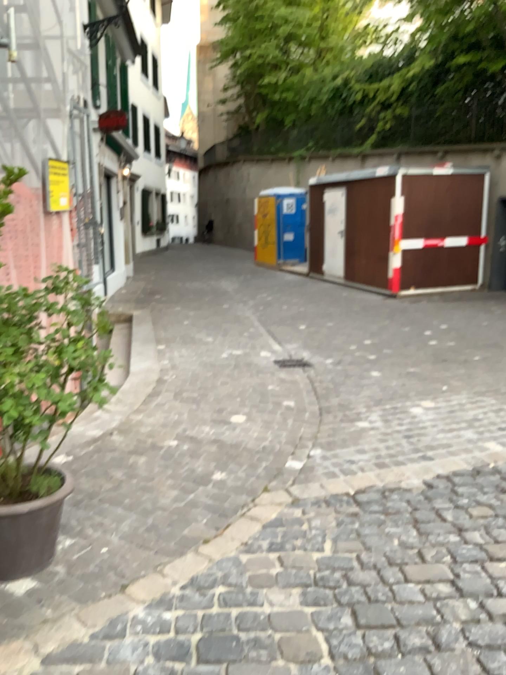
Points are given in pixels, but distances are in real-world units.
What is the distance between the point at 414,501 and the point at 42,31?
435 centimetres

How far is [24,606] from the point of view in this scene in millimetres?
2236

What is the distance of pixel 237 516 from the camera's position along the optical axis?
9.91 ft

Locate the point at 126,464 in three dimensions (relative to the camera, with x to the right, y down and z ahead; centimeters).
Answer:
(-80, 81, 359)

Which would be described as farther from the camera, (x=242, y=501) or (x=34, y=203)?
(x=34, y=203)

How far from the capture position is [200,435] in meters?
4.10

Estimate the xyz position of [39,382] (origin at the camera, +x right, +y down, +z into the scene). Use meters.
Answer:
(-0.81, 0.18, 2.15)

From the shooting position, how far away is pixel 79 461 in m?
3.63

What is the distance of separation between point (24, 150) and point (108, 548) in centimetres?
293

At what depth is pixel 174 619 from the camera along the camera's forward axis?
86.4 inches

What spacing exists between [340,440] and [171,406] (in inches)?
56.6

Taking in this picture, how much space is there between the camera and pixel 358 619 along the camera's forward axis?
7.32 feet

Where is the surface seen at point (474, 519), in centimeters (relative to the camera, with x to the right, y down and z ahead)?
(116, 97, 299)

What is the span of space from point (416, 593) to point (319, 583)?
1.34ft

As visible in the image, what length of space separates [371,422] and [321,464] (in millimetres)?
912

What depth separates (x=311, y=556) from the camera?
2.67 m

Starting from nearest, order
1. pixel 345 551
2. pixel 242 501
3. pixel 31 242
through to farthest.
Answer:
pixel 345 551, pixel 242 501, pixel 31 242

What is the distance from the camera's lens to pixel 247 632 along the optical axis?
213cm

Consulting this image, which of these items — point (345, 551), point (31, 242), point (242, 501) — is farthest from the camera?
point (31, 242)

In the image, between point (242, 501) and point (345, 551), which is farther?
point (242, 501)

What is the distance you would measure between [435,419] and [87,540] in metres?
2.86

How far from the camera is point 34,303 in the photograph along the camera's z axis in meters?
2.32
